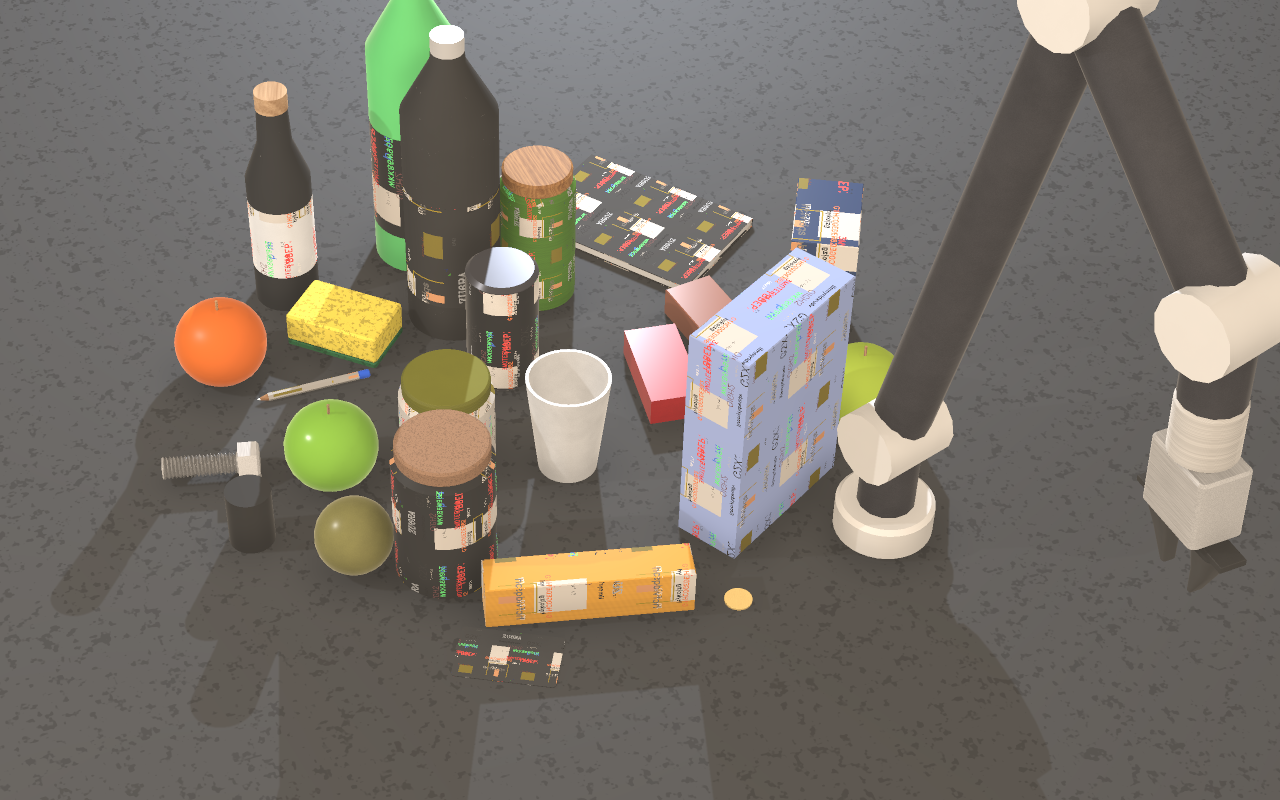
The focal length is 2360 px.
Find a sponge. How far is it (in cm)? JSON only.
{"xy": [344, 323], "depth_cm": 217.4}
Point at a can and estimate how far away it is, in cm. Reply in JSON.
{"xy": [503, 313], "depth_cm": 209.7}
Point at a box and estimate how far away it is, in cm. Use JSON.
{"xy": [764, 400], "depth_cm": 191.9}
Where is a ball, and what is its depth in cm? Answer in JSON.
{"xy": [354, 535], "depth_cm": 194.3}
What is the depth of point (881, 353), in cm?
210.9
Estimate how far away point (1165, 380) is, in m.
2.20
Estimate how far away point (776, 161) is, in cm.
243.7
